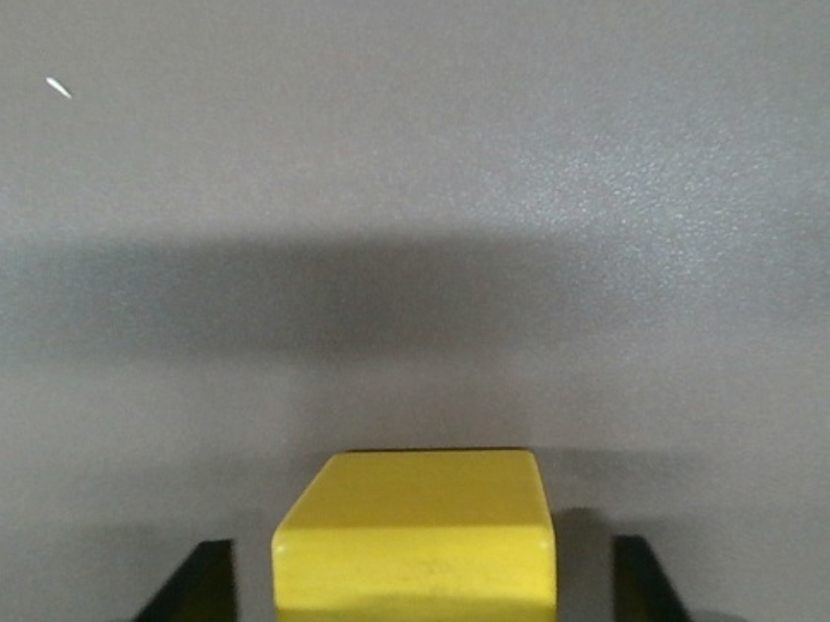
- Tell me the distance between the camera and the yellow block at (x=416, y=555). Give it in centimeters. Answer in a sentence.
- The distance from the camera to the yellow block at (x=416, y=555) comes out to 11.7cm.
